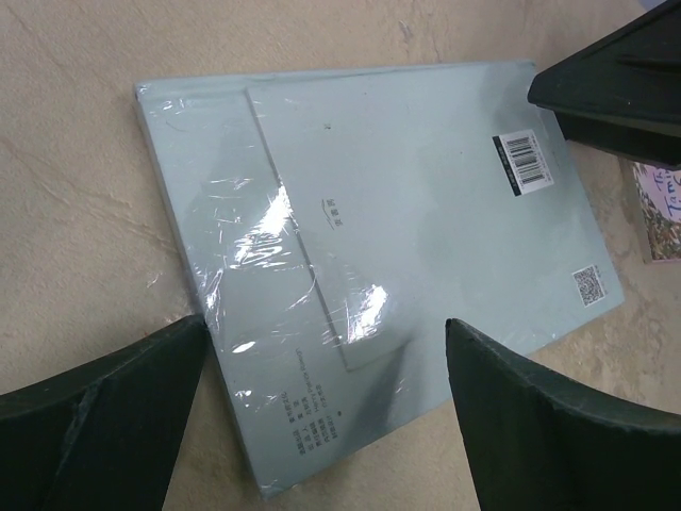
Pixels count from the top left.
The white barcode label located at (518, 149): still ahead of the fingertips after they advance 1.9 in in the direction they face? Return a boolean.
True

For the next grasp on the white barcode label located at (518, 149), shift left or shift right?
Right for the white barcode label located at (518, 149).

